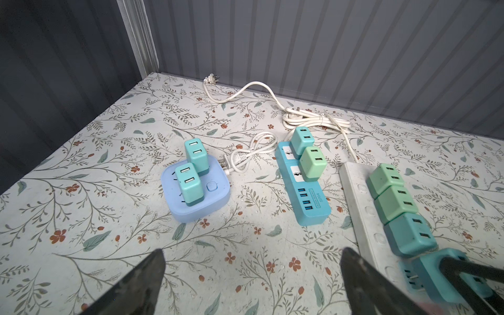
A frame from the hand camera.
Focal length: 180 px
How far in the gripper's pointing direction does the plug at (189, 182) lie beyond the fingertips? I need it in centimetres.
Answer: The remaining forward travel before the fingers are even with the plug at (189, 182) is 13.4 cm.
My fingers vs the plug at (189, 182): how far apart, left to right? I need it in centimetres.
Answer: Relative to the jaws, the side-to-side position of the plug at (189, 182) is 8.0 cm to the left.
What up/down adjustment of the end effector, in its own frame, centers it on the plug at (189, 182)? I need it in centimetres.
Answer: In the gripper frame, the vertical correction needed to align with the plug at (189, 182) is 4.4 cm down.
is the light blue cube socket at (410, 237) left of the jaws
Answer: no
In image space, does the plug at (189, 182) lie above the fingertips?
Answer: Yes.
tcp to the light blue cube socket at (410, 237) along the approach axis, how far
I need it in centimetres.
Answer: Ignoring sideways offset, the light blue cube socket at (410, 237) is ahead of the fingertips along the tool axis by 9.6 cm.
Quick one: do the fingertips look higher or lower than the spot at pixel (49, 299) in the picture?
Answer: In the picture, the fingertips appear higher than the spot at pixel (49, 299).
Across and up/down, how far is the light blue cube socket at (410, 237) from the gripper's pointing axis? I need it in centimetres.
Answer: The sideways and vertical offset from the gripper's axis to the light blue cube socket at (410, 237) is 20.6 cm to the right and 10.1 cm down.
